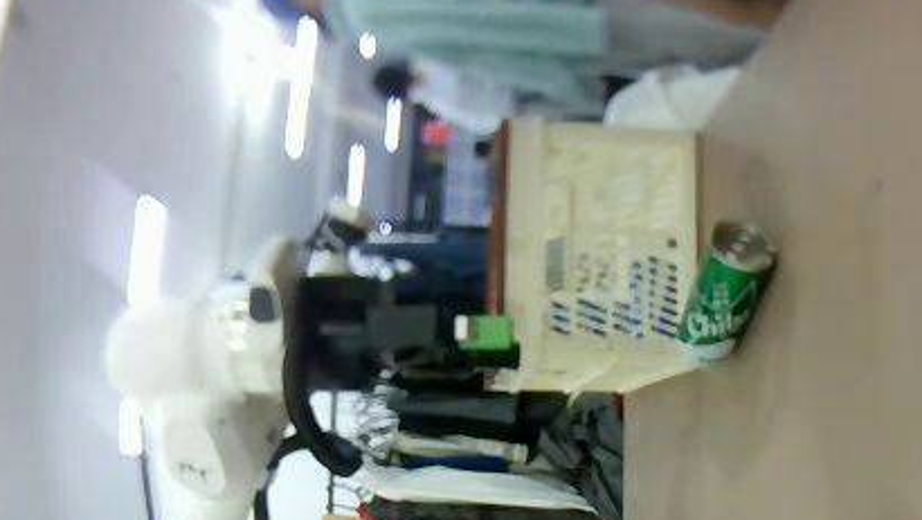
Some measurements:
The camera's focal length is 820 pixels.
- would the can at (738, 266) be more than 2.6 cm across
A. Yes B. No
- A
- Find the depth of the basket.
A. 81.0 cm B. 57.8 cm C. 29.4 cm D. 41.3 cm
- A
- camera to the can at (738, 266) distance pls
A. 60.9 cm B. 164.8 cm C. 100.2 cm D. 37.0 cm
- A
